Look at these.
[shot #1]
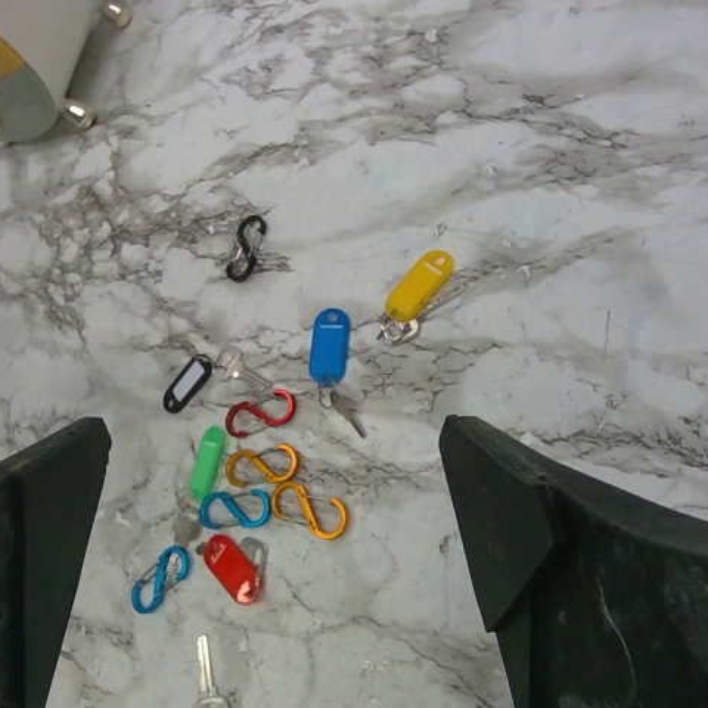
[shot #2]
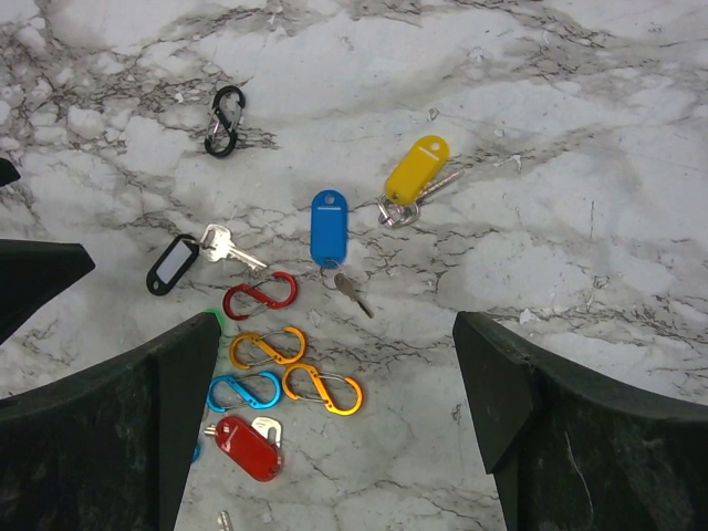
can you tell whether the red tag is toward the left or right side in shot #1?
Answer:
Left.
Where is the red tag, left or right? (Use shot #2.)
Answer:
Left.
